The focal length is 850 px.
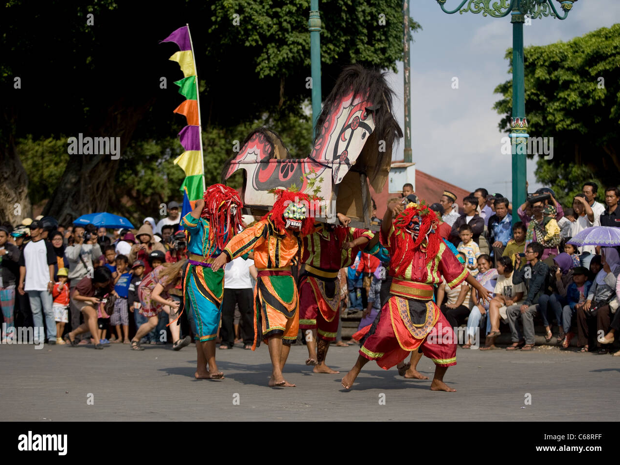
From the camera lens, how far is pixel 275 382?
8633mm

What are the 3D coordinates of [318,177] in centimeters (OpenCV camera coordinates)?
(9, -59, 905)

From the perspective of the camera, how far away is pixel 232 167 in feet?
32.6

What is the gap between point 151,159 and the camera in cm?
3665

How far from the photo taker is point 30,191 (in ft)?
129

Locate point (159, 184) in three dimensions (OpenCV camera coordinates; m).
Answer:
(-6.43, -2.06, 36.09)

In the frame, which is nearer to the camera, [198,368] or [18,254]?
[198,368]

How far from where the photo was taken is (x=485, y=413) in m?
6.91

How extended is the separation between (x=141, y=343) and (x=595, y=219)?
7741mm

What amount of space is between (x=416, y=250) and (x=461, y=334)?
4713 millimetres

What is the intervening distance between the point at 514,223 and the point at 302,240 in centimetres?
463

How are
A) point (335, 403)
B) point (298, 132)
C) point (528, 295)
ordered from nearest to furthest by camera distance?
point (335, 403) < point (528, 295) < point (298, 132)

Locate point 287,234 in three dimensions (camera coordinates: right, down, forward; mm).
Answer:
(-231, 23, 8750)

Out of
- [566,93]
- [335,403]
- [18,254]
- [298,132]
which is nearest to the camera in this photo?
[335,403]

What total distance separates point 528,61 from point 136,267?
2407 cm

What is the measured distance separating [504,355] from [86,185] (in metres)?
13.7

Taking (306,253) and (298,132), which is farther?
(298,132)

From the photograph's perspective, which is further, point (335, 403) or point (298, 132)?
point (298, 132)

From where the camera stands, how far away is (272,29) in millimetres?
20109

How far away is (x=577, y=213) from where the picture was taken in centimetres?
1323

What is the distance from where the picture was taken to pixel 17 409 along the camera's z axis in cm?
716

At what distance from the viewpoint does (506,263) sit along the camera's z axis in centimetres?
1246

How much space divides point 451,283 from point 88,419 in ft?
12.5
